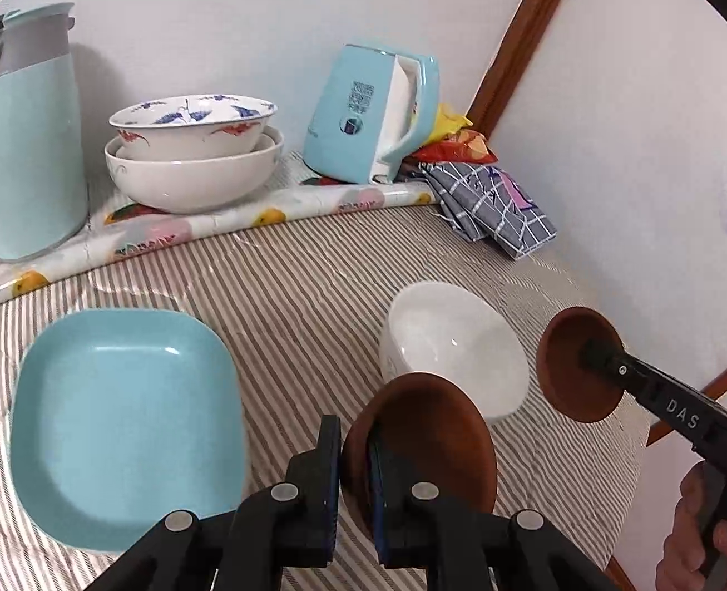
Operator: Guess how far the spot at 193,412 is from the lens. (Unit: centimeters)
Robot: 17.7cm
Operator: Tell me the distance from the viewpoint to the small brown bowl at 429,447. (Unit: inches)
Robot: 5.1in
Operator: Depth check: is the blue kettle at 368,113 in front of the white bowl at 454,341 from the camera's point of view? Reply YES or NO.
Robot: NO
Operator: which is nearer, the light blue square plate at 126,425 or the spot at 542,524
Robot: the spot at 542,524
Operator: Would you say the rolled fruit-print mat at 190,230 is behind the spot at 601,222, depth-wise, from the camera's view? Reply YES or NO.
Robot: NO
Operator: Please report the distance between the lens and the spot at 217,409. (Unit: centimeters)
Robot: 17.5cm
